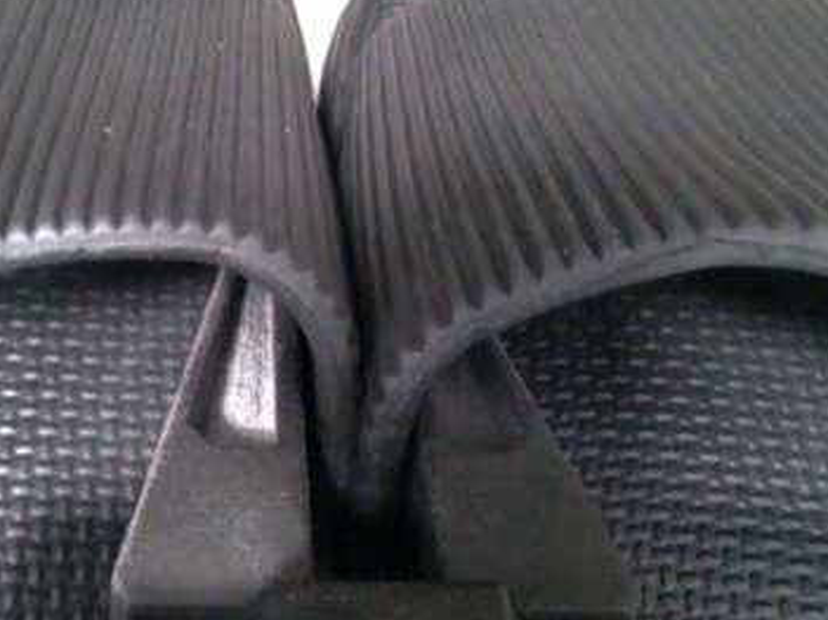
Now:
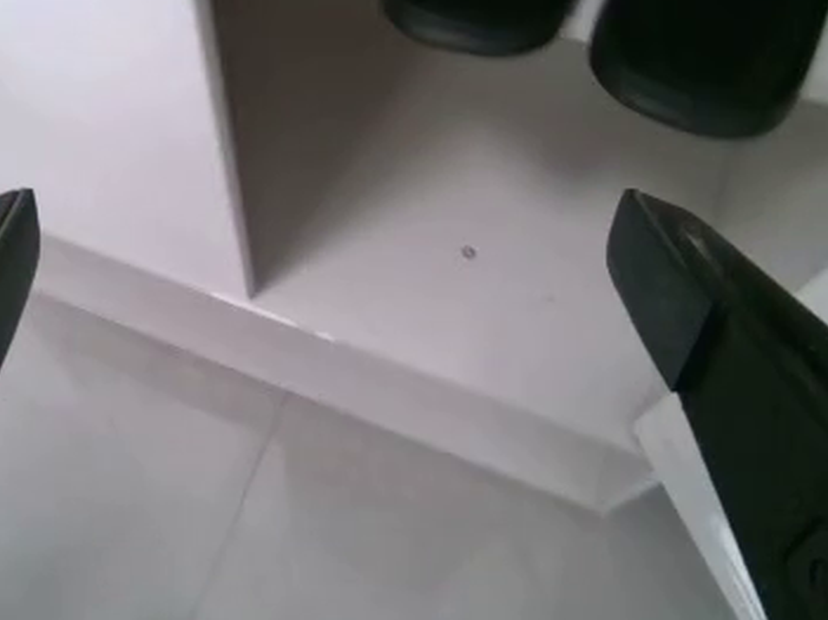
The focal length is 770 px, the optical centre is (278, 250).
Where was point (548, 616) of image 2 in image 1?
out of view
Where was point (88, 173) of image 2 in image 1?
out of view
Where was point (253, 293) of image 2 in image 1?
out of view
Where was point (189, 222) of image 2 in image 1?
out of view
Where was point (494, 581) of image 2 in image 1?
out of view
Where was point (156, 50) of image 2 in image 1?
out of view
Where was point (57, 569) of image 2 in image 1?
out of view
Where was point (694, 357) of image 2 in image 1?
on the gripper
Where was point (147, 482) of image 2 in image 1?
out of view
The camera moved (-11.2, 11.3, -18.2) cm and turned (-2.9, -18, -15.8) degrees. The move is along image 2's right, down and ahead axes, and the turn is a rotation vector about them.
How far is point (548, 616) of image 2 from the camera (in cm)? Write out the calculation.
Match in image 1: out of view, so can't triangulate
Estimated depth ≈ 54.5 cm
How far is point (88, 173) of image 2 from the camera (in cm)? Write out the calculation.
Match in image 1: out of view, so can't triangulate
Estimated depth ≈ 44.4 cm
